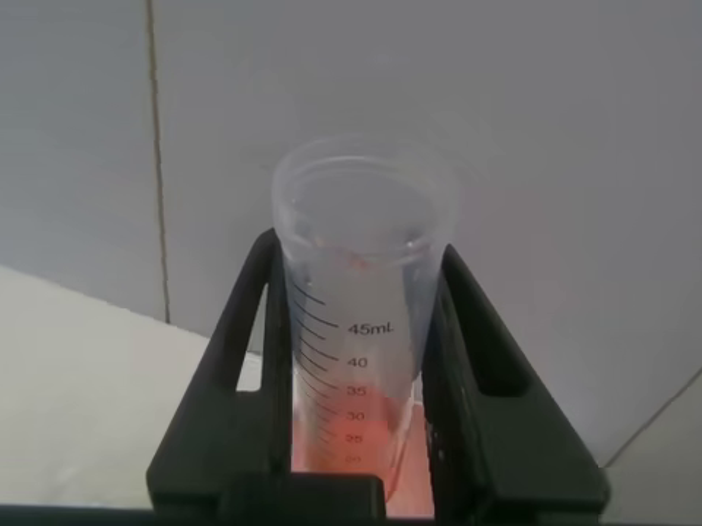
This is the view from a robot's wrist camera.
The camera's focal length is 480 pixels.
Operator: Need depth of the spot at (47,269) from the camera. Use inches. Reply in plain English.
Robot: The spot at (47,269) sits 17.3 inches from the camera.
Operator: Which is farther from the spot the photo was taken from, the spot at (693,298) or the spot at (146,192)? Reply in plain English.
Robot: In this photo, of the spot at (693,298) and the spot at (146,192), the more distant one is the spot at (146,192).
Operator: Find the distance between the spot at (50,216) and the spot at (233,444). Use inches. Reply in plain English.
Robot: Going straight from the spot at (50,216) to the spot at (233,444) covers 16.5 inches.
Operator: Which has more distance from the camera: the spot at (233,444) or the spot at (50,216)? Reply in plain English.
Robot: Between the spot at (50,216) and the spot at (233,444), the greater distance from the camera belongs to the spot at (50,216).
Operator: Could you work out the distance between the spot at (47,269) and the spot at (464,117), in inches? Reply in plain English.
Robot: A straight line from the spot at (47,269) to the spot at (464,117) would be 15.9 inches long.
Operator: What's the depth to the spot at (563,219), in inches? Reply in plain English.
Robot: The range from the camera to the spot at (563,219) is 11.6 inches.
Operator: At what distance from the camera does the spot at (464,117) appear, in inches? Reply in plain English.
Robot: From the lens, the spot at (464,117) is about 10.8 inches away.
